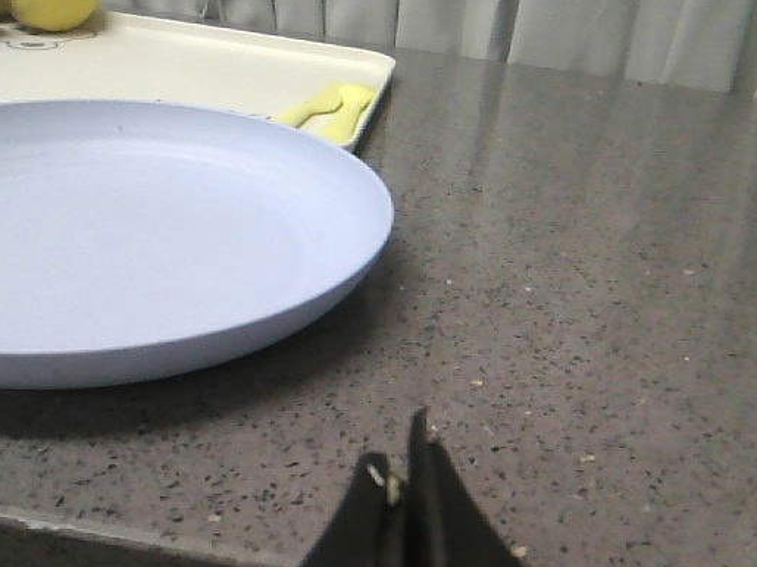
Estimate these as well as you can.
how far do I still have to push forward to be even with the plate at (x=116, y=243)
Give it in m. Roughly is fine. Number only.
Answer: 0.20
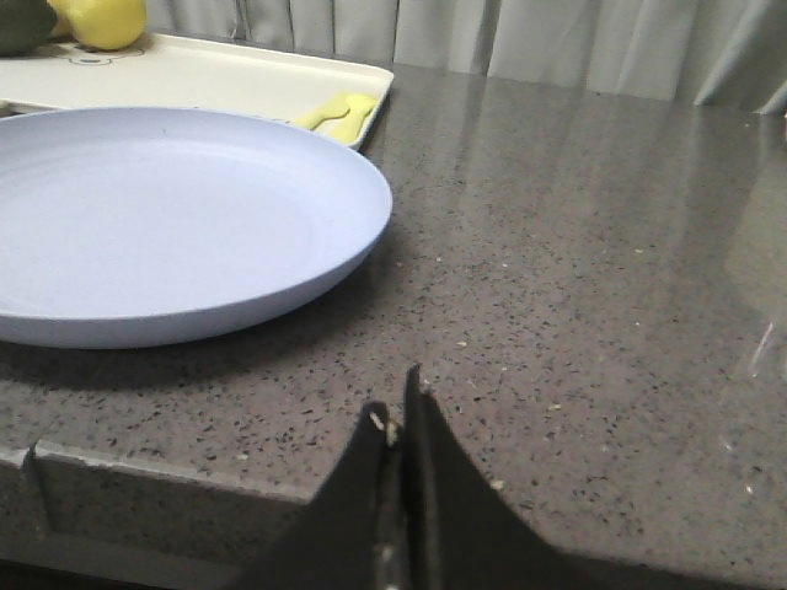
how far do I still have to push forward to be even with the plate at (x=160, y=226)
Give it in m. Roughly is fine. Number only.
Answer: 0.20
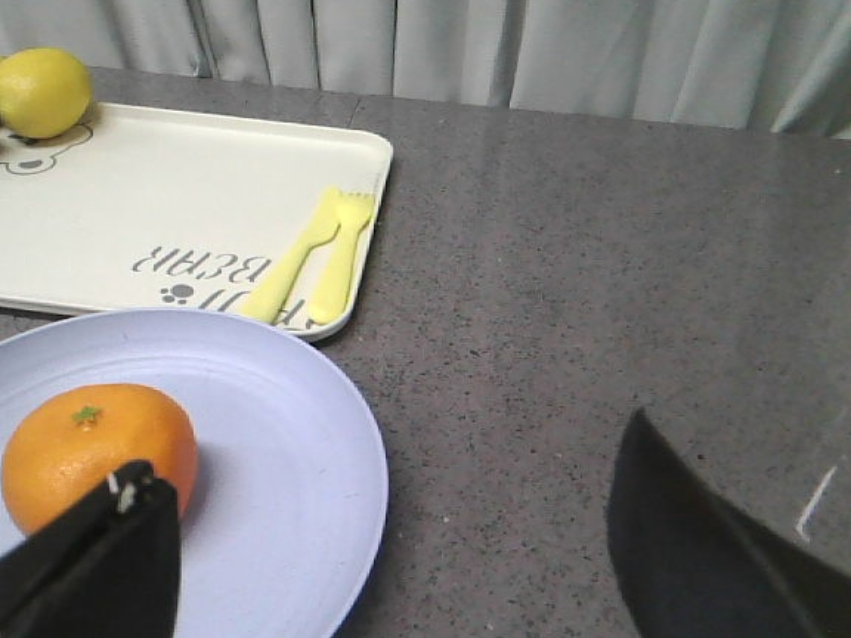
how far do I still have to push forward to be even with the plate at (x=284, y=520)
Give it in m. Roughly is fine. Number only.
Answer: 0.17
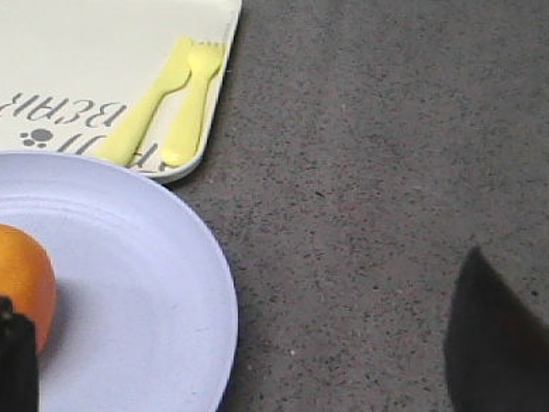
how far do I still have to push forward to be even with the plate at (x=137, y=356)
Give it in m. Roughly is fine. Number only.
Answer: 0.17
